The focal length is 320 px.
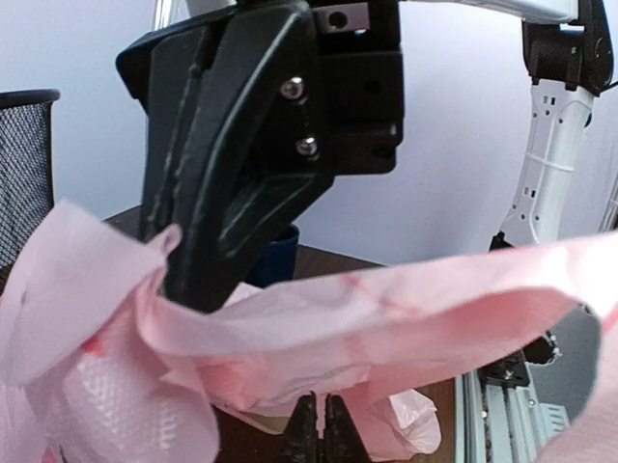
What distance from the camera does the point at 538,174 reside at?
0.293 meters

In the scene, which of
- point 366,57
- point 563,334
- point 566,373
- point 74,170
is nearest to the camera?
point 366,57

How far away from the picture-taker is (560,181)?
27.6 centimetres

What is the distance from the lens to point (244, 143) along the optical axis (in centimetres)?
6.7

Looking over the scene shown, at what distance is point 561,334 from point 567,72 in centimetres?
39.9

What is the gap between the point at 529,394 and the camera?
0.995 ft

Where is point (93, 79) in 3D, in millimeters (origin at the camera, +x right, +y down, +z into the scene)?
(-451, -325, 491)

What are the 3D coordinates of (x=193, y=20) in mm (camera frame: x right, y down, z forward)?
(-42, -74, 87)

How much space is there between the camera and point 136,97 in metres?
0.100

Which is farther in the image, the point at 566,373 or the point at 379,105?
the point at 566,373

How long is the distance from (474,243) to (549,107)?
0.350 meters

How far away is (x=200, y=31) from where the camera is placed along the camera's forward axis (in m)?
0.075

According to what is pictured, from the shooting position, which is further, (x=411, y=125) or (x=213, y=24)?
(x=411, y=125)

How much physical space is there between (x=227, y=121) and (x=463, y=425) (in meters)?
0.340

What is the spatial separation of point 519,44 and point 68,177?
2.862ft

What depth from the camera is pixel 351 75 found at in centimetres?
9.7

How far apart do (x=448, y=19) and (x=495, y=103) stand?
0.170 meters

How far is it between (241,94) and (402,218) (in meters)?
0.563

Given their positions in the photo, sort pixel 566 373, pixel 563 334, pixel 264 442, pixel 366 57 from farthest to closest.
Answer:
pixel 563 334
pixel 566 373
pixel 264 442
pixel 366 57

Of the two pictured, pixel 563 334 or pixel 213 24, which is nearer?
pixel 213 24

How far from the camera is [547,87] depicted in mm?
260

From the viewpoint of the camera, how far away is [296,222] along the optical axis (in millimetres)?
654

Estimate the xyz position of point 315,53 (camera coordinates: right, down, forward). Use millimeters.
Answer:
(-1, -54, 83)
